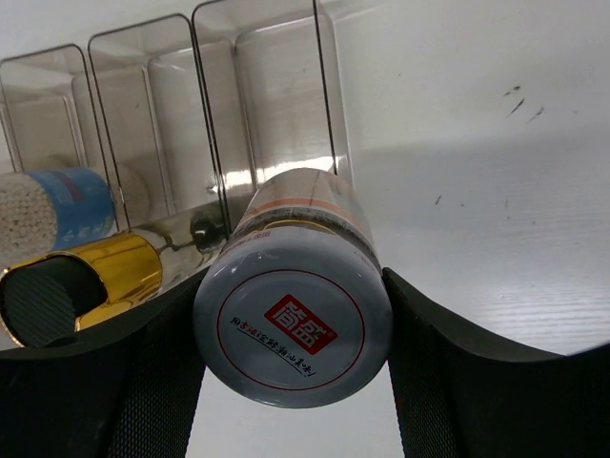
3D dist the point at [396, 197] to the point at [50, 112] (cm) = 31.3
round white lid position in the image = [293, 289]
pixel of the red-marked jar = [293, 327]
